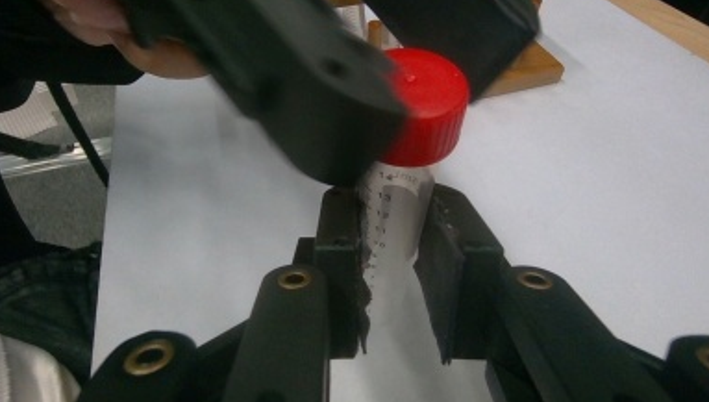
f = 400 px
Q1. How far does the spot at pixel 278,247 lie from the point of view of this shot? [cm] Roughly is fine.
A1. about 24 centimeters

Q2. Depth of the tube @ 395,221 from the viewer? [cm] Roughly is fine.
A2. about 9 centimeters

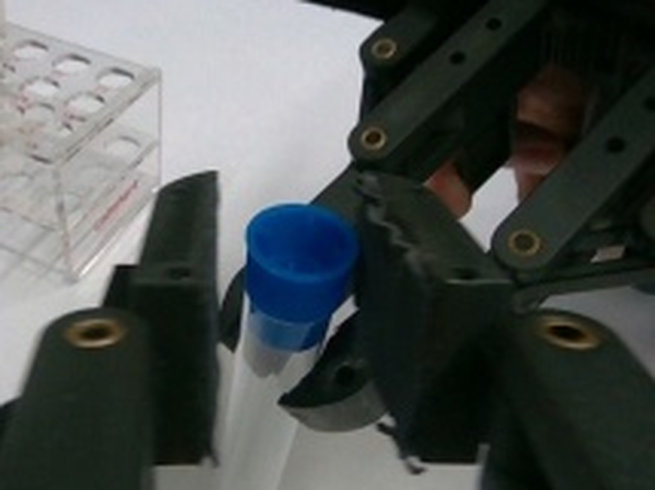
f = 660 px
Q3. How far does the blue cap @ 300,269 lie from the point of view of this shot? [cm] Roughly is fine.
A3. about 10 centimeters

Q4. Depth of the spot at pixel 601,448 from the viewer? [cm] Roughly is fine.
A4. about 6 centimeters

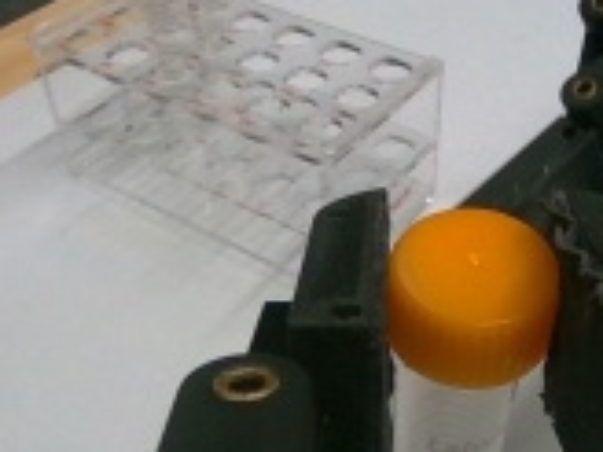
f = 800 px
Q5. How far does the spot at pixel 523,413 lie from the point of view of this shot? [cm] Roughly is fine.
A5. about 28 centimeters

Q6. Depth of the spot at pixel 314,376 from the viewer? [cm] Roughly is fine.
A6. about 8 centimeters

